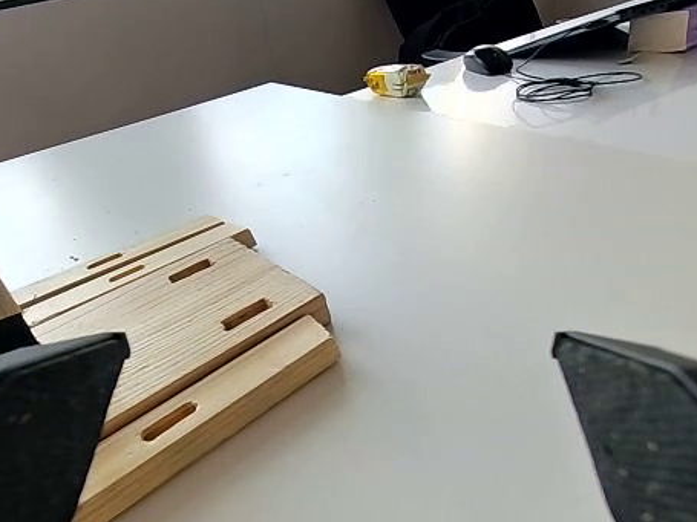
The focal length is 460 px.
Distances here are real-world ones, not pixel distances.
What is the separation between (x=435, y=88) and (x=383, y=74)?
9.2 centimetres

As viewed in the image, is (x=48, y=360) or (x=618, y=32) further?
(x=618, y=32)

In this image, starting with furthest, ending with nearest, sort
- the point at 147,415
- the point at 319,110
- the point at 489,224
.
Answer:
the point at 319,110, the point at 489,224, the point at 147,415

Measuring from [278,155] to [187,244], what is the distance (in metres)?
0.264

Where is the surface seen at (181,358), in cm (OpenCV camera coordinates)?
(-10.2, 6.0, 28.1)

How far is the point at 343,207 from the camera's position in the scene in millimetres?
484

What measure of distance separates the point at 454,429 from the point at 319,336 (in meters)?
0.097

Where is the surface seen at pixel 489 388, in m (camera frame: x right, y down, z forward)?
(0.080, 0.072, 0.256)

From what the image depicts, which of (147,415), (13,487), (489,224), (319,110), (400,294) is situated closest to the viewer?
(13,487)

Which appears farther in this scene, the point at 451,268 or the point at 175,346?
the point at 451,268

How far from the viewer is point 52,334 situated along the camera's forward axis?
32.1 centimetres

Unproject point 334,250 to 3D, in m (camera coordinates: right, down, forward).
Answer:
(-0.012, -0.009, 0.415)

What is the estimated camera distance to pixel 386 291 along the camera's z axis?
35.1cm

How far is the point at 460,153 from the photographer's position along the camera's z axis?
0.567 metres

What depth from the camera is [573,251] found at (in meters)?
0.362

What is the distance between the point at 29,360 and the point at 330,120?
0.716 meters

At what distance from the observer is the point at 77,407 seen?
75 mm

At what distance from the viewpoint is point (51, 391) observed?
2.76 inches

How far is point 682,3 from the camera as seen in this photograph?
786mm

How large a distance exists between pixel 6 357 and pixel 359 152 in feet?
1.861

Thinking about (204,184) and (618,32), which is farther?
(618,32)

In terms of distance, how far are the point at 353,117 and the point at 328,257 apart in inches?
15.89

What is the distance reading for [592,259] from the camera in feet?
1.150
